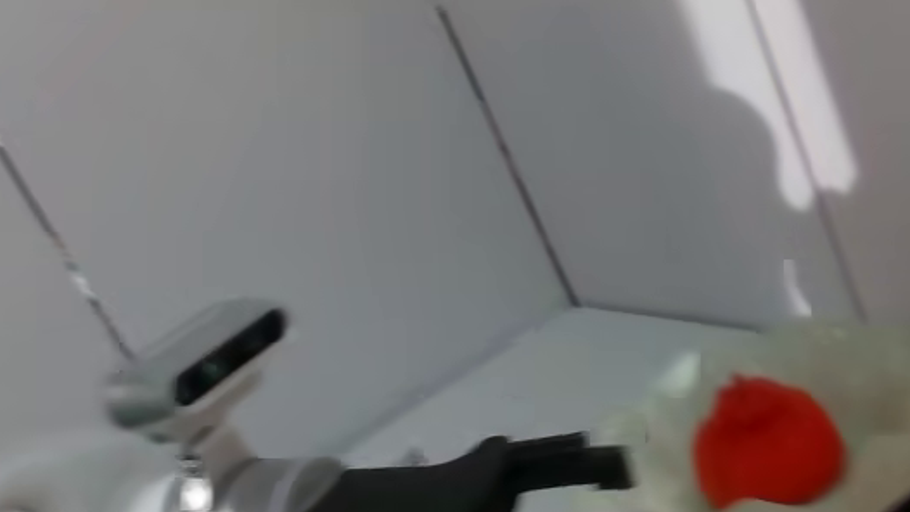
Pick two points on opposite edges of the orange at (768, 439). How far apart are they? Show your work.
Actual size ~ 8.4 cm
Edge pixels: (693, 445), (840, 435)
Apparent size = sqrt((840 - 693)**2 + (445 - 435)**2) = 147 px
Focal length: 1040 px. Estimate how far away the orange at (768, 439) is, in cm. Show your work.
Depth = focal length * actual size / apparent size = 1040 * 8.4 / 147 = 59.4 cm
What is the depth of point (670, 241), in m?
0.876
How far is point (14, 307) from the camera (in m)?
0.870
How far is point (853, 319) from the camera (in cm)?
73.3
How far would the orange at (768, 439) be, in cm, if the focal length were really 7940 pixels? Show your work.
Depth = focal length * actual size / apparent size = 7940 * 8.4 / 147 = 453.7 cm
